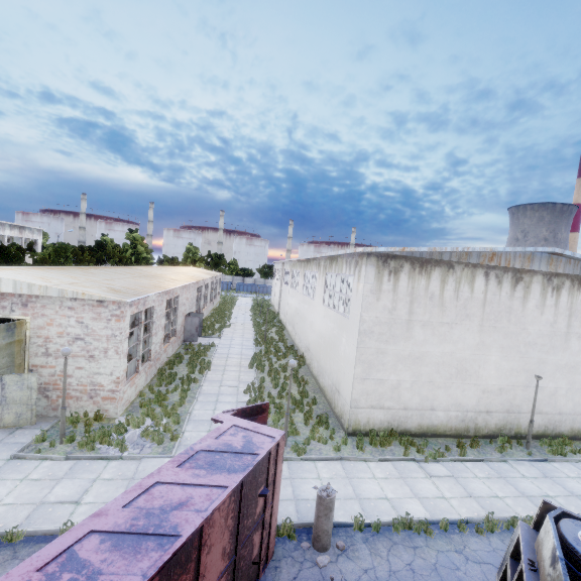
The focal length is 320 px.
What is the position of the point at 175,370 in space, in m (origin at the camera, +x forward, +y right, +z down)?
(20.22, -7.18, 5.06)

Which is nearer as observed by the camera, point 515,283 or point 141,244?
point 515,283

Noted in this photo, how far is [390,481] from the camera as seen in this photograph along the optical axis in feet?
36.0

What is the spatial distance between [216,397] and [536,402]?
15.6 metres

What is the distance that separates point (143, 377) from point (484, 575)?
15713 mm

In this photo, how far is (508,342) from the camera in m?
14.5

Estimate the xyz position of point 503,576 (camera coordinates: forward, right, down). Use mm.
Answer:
(6374, 4347, 5843)

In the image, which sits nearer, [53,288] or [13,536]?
[13,536]

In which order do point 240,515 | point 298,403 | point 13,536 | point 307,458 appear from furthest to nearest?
point 298,403 → point 307,458 → point 13,536 → point 240,515

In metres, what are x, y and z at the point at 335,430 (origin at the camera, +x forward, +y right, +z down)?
(14.33, 2.02, 6.31)

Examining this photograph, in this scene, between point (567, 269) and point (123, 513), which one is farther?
point (567, 269)

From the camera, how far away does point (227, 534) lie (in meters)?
5.54

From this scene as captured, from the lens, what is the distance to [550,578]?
4897 mm

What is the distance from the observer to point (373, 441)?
13.1m

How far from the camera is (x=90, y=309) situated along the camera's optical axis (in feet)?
43.7

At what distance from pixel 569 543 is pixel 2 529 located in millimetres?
12137

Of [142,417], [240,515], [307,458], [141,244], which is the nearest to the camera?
[240,515]

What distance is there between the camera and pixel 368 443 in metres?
13.4

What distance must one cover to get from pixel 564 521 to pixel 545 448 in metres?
11.1

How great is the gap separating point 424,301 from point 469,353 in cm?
332

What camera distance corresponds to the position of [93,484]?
31.8 feet

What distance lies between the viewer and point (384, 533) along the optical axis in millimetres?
8715

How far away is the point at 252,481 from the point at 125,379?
34.2ft
